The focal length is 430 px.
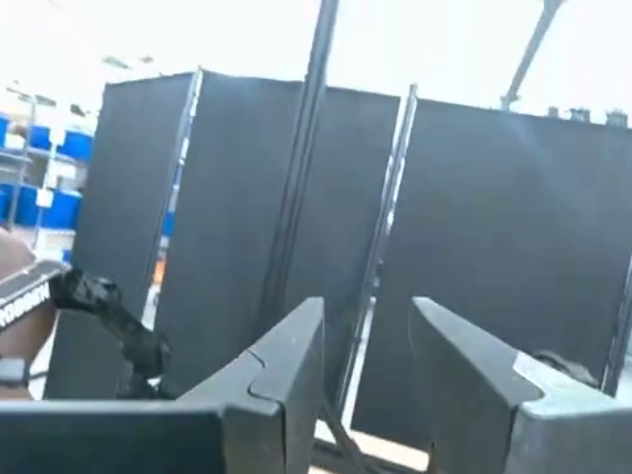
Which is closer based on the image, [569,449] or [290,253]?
[569,449]

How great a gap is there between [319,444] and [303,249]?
88.2 centimetres

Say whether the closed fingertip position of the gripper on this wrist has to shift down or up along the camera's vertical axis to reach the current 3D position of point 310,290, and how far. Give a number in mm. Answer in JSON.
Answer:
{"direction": "down", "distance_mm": 179}

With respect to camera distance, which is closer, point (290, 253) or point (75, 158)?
point (290, 253)

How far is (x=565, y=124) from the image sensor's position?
1421mm

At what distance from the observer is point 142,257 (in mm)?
1793

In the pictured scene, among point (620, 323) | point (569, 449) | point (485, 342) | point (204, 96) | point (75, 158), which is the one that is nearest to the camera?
point (569, 449)

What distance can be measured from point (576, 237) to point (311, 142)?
106.9 centimetres

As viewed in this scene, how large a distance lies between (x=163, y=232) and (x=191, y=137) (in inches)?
15.45

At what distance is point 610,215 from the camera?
139.5 centimetres

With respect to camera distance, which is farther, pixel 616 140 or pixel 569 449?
pixel 616 140

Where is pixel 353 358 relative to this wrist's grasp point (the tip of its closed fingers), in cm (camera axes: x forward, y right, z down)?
(143.1, 12.4, 42.1)

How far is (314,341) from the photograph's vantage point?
0.081 m

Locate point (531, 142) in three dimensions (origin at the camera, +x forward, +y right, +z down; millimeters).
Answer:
(1444, 737, -322)

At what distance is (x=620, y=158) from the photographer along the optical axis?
138.9cm

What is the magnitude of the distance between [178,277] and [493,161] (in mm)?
1239

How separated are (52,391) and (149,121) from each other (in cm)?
150.4

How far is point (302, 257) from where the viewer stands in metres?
1.609

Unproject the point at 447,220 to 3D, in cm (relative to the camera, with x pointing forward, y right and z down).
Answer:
(149.9, 46.2, -5.8)

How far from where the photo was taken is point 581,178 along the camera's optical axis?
141.3 cm

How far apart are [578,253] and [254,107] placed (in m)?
1.242

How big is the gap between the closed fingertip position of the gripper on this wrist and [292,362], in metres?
0.042

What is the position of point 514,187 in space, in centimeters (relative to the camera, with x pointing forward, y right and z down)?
(145.4, 68.2, -16.9)

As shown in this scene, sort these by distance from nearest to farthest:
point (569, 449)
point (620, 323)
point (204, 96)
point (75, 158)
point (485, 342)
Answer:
point (569, 449) < point (485, 342) < point (620, 323) < point (204, 96) < point (75, 158)

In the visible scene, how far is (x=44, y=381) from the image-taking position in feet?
7.680

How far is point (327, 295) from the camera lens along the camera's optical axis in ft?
5.174

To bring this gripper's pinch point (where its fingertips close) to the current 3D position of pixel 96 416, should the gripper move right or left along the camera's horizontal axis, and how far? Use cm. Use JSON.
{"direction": "left", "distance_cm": 3.0}
